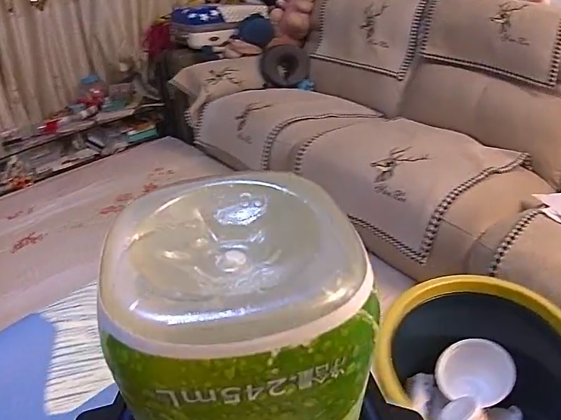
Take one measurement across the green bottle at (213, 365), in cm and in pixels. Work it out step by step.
True size ≈ 4.7 cm
Edges: (117, 385), (375, 333)
Size in the image = sqrt((375 - 117)^2 + (385 - 333)^2) = 263 px
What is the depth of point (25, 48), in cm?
214.5
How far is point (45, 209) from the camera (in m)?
1.812
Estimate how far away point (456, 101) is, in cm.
135.9
